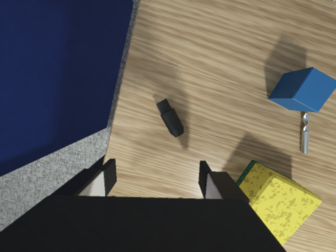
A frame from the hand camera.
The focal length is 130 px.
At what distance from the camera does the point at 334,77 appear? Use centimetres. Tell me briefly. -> 12.6 centimeters or so.
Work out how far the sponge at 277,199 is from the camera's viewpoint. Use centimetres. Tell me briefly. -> 12.0 centimeters or so.
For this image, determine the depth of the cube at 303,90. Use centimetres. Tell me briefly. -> 10.3 centimeters or so.
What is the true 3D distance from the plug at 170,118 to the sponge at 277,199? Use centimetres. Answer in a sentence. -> My estimate is 12.7 centimeters.
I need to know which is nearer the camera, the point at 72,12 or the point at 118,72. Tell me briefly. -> The point at 72,12, by the look of it.
